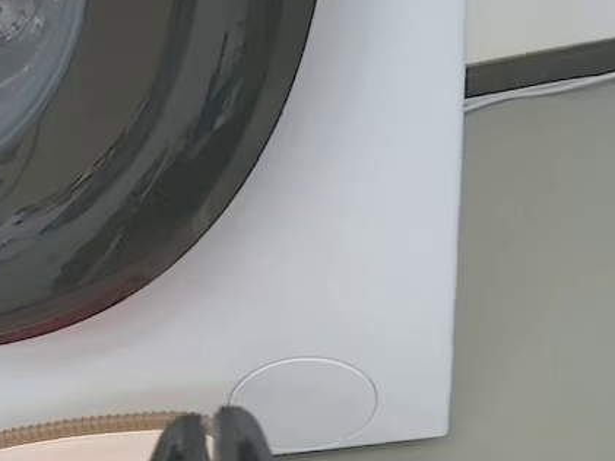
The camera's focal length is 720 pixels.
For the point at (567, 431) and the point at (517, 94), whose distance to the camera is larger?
the point at (517, 94)
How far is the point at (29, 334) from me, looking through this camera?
around 45.4 centimeters
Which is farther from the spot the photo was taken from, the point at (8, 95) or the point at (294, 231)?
the point at (294, 231)
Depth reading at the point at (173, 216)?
around 42.1 centimeters
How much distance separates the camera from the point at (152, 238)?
around 42.6 centimeters
